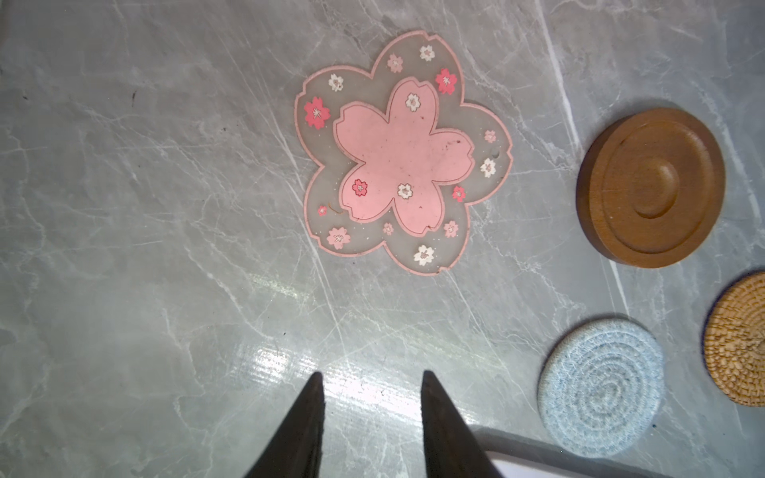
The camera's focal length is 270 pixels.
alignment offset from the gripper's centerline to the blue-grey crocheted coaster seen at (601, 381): 18.4 centimeters right, 10.5 centimeters down
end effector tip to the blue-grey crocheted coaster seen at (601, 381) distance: 22.5 centimeters
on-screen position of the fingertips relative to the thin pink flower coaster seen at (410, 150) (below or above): below
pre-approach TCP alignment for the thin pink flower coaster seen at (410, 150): 2.9 centimeters right, 5.3 centimeters up
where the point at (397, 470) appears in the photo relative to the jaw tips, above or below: below
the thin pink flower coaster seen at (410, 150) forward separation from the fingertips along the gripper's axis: 13.1 centimeters
